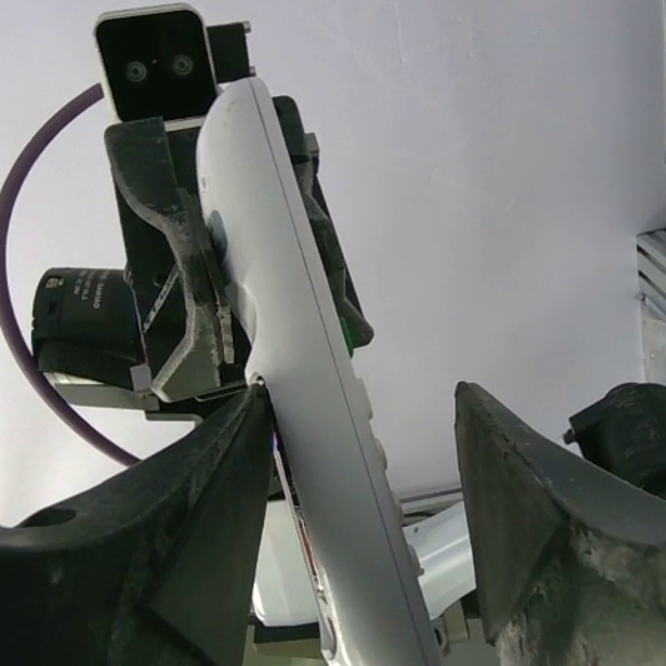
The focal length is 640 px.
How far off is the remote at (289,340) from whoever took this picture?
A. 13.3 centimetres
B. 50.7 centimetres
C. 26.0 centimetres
A
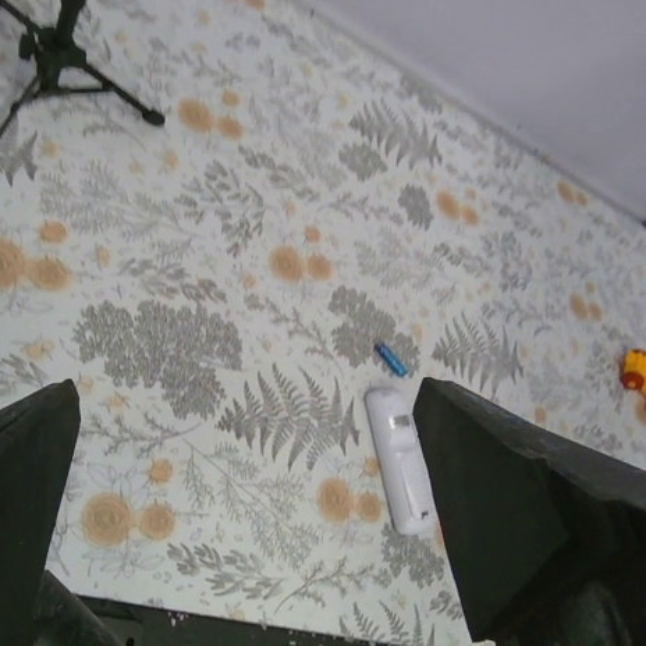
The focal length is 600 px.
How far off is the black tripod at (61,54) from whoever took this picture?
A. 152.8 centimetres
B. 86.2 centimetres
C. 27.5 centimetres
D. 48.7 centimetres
D
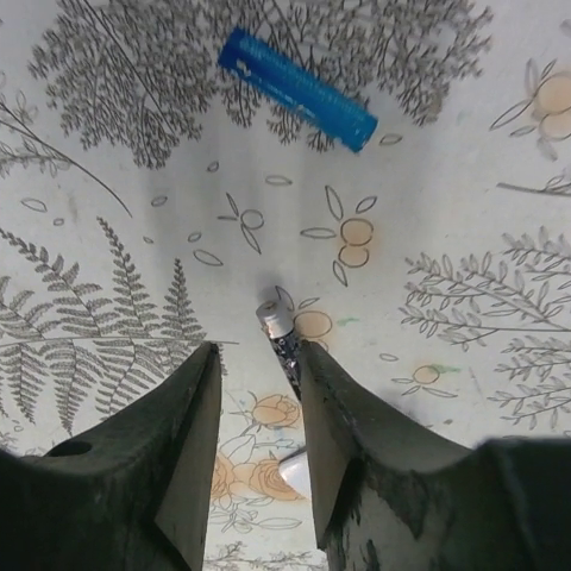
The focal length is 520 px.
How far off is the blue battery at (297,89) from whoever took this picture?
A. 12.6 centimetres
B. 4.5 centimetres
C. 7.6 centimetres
A
